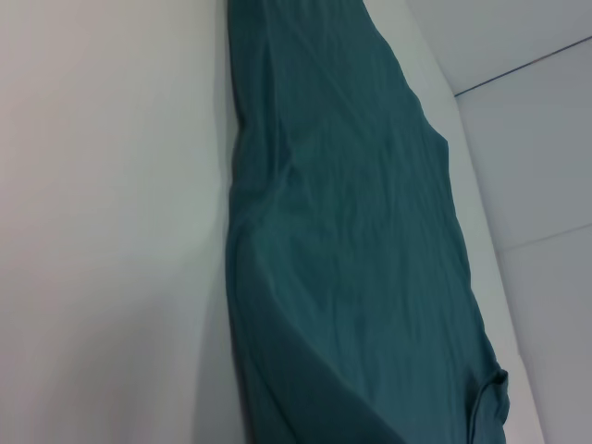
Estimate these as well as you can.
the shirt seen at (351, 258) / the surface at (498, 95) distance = 882 mm
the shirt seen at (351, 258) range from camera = 388 mm
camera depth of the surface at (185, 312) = 224 mm
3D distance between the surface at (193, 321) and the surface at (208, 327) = 9 mm
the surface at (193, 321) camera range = 227 mm
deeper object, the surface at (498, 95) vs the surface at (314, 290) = the surface at (498, 95)
